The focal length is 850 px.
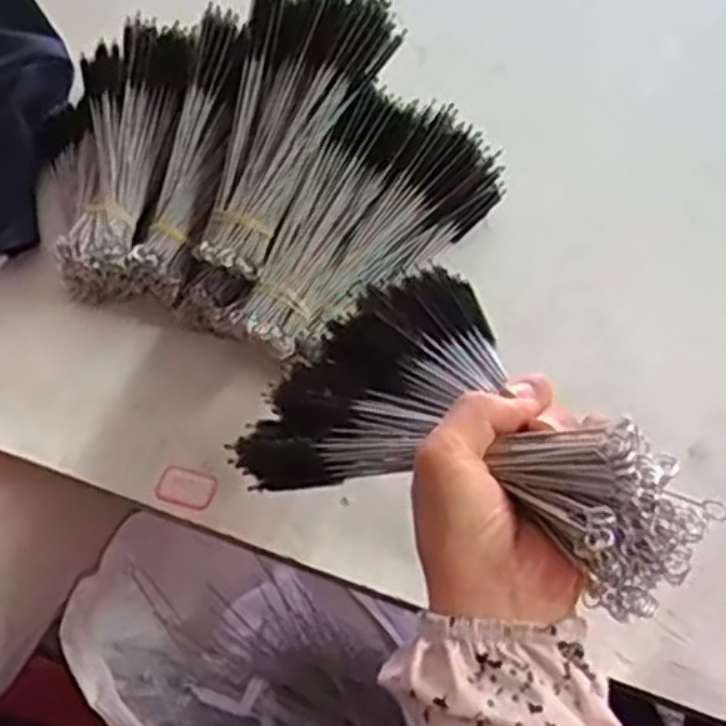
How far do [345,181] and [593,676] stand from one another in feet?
1.176

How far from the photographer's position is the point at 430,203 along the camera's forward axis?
57.8 centimetres

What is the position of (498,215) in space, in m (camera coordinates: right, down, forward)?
(0.102, -0.111, 0.640)

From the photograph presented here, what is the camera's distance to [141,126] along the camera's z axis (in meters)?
0.602

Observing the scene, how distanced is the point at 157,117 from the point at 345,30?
15.0cm

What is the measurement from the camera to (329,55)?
1.788ft

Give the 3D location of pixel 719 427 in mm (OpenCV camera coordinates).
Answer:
(217, 39, 515)

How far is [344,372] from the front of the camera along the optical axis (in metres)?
0.410

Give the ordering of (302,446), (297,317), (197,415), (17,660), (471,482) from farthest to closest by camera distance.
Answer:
(17,660)
(197,415)
(297,317)
(302,446)
(471,482)

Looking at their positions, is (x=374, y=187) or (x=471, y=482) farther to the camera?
(x=374, y=187)

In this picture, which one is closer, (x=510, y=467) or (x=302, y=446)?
(x=510, y=467)

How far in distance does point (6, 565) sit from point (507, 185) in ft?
1.525

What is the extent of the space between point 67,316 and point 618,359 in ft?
1.477

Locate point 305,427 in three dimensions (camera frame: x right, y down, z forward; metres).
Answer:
(-0.027, 0.031, 0.406)

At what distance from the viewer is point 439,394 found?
0.384m

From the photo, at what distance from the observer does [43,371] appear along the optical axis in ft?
2.010

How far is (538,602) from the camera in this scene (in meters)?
0.312

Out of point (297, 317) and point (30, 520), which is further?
point (30, 520)

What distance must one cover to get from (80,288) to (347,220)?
0.201m

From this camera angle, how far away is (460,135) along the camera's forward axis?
1.846ft

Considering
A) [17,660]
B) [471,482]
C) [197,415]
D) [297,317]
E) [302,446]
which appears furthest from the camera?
[17,660]

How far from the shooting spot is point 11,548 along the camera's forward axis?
632mm

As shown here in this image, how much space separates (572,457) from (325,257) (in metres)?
0.282
